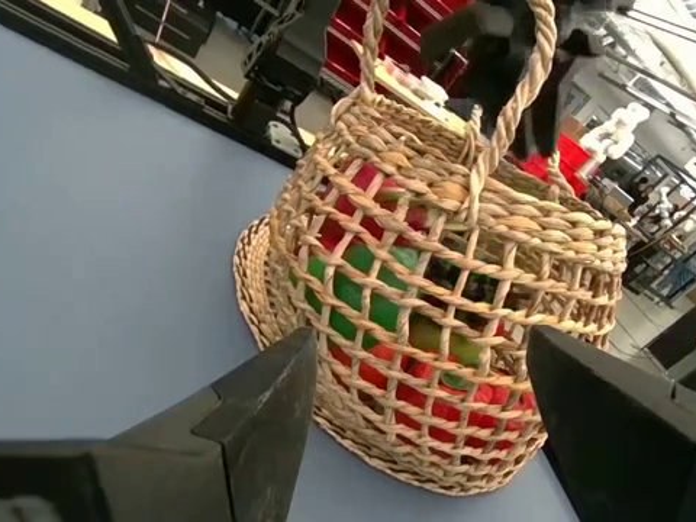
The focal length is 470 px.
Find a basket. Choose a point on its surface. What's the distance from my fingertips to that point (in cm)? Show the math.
Where the fingertips would meet: pixel (420, 342), depth ~ 10.9 cm
Basket: pixel (413, 225), depth ~ 28.0 cm
Ahead = object depth - fingertip depth = 28.0 - 10.9 = 17.1 cm
Right of the fingertips ~ 1.2 cm
Down from the fingertips ~ -4.1 cm
Distance = sqrt(ahead**2 + right**2 + down**2) = sqrt(17.1**2 + 1.2**2 + (-4.1)**2) = 17.6 cm
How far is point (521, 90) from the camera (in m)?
0.258
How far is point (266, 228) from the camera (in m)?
0.509
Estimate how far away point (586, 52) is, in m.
0.382
